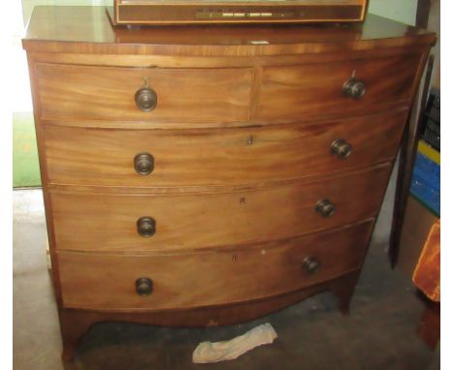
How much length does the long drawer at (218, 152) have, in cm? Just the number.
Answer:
90.3
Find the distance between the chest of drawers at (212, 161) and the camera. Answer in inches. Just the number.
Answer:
71.6
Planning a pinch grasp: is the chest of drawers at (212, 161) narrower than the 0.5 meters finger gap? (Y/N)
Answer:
N
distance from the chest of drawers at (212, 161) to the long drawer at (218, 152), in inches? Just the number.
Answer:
1.1
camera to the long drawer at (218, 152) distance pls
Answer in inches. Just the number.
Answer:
71.3
